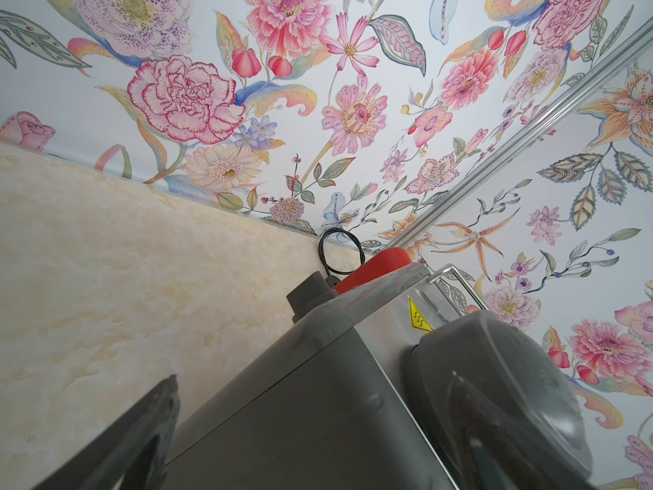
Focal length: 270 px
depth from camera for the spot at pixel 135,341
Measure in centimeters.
31.0 centimetres

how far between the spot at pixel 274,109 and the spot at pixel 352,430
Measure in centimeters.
46.5 centimetres

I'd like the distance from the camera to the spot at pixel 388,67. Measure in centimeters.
48.8 centimetres

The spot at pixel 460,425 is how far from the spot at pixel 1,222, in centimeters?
45.2 centimetres

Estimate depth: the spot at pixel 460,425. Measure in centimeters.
9.3 centimetres

